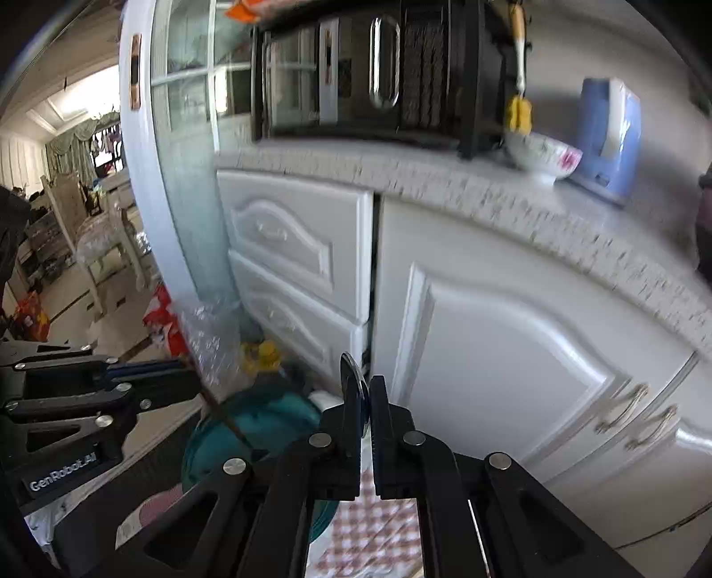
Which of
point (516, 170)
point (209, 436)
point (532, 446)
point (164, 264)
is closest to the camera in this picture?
point (209, 436)

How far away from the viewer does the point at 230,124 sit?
52.9 cm

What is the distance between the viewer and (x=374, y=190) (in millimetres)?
303

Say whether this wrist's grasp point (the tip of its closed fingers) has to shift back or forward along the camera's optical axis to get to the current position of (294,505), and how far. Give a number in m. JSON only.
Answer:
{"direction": "back", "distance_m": 0.076}

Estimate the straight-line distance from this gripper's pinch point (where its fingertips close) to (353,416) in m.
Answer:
0.039

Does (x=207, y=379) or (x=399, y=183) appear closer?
(x=399, y=183)

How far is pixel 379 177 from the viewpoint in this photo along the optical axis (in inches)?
11.11

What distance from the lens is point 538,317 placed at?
26.0cm

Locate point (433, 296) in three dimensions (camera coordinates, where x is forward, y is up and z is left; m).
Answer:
(0.352, 0.026, -0.097)

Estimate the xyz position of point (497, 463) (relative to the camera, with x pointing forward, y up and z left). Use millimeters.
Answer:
(62, -42, -39)

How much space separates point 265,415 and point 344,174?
0.938ft

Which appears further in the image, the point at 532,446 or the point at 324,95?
the point at 324,95

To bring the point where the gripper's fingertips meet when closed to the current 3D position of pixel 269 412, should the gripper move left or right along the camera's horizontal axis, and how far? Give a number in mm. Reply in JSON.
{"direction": "left", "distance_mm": 69}

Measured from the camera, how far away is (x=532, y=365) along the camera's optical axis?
0.958 feet

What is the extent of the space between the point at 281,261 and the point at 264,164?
19.4cm

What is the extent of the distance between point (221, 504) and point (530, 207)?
273 mm

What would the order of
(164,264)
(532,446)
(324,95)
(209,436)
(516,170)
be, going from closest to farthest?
(209,436) < (516,170) < (532,446) < (164,264) < (324,95)

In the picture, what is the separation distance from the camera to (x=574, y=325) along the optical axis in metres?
0.229

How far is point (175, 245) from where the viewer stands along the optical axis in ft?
1.830

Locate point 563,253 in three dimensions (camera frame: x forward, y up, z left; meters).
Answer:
(0.191, 0.056, -0.182)

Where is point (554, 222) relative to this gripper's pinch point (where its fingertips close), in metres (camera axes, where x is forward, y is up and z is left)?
(0.054, 0.118, -0.168)

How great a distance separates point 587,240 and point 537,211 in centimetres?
5.3

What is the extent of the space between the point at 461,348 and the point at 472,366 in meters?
0.032

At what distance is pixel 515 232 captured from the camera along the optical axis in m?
0.216

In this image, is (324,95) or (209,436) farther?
(324,95)

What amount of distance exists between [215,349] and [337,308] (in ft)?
1.044

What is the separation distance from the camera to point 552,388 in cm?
28.4
